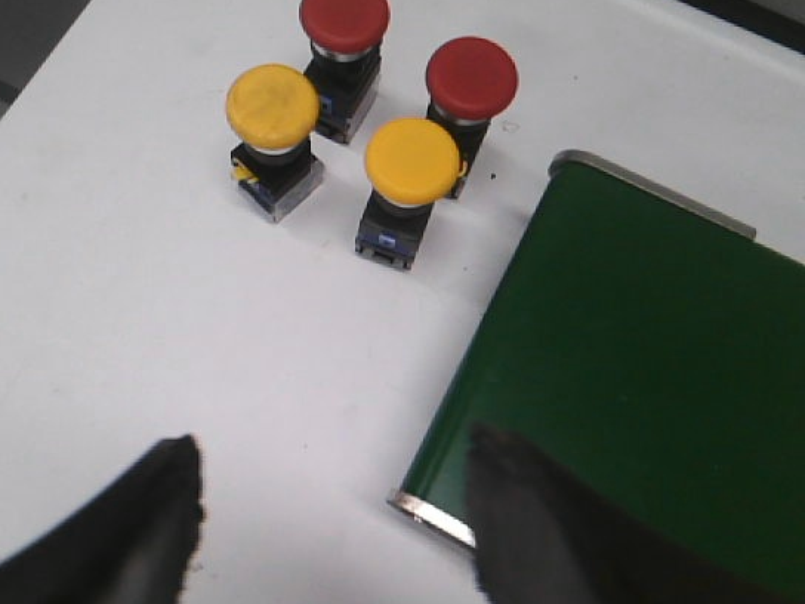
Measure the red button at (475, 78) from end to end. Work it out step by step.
Real span ≈ 3.7 cm
Edge pixels: (426, 78), (517, 78)
Span in the image = 517 − 426 = 91 px
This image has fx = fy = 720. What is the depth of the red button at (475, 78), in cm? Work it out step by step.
Distance = focal length × real span / span in the image = 720 × 3.7 / 91 = 29.3 cm
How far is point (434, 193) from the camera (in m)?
0.286
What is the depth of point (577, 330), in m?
0.278
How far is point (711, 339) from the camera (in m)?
0.277
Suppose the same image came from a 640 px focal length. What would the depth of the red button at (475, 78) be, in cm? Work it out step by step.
Distance = focal length × real span / span in the image = 640 × 3.7 / 91 = 26.0 cm
